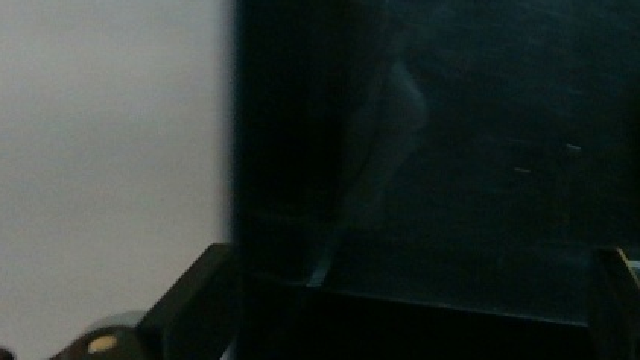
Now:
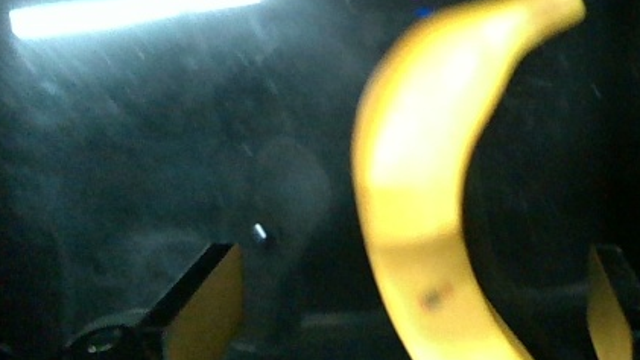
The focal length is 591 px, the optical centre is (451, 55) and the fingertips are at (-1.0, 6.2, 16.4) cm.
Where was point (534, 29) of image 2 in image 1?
out of view
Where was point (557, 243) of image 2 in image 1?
out of view
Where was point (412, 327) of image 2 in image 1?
out of view
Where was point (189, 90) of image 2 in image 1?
[547, 47]
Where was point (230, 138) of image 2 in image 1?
[564, 83]
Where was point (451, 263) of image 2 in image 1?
out of view
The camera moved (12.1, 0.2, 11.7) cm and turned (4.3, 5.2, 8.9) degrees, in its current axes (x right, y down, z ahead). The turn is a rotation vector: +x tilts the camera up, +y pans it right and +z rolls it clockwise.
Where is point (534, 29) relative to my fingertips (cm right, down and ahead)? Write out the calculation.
In image 1: out of view, so can't triangulate
Depth by eye ≈ 19.3 cm
Right of the camera = (x - centre x) · depth / focal length = (534 - 451) · 19.3 / 591 = 2.7 cm
Down from the camera = (y - centre y) · depth / focal length = (29 - 55) · 19.3 / 591 = -0.8 cm
From the fingertips = (right, down, depth) - fingertips = (2.7, -0.8, 19.3) - (-1.0, 6.2, 16.4) = (3.7, -7.0, 2.9) cm
Would the fingertips close on that exact spot? no
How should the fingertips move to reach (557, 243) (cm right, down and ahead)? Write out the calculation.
In image 1: out of view, so can't triangulate
Depth by eye ≈ 22.7 cm
Right of the camera = (x - centre x) · depth / focal length = (557 - 451) · 22.7 / 591 = 4.1 cm
Down from the camera = (y - centre y) · depth / focal length = (243 - 55) · 22.7 / 591 = 7.2 cm
From the fingertips = (right, down, depth) - fingertips = (4.1, 7.2, 22.7) - (-1.0, 6.2, 16.4) = (5.1, 1.0, 6.3) cm
Would the fingertips close on that exact spot? no
